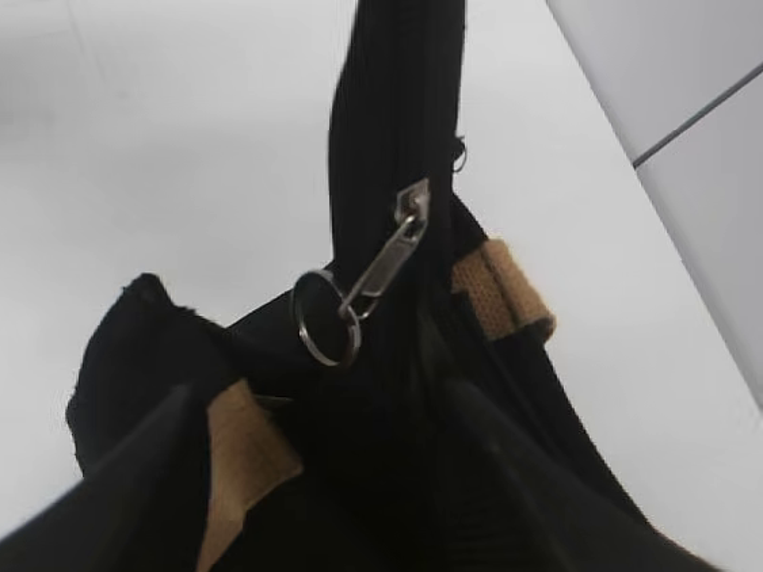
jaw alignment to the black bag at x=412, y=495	right 0.02 metres / down 0.03 metres
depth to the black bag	0.16 metres
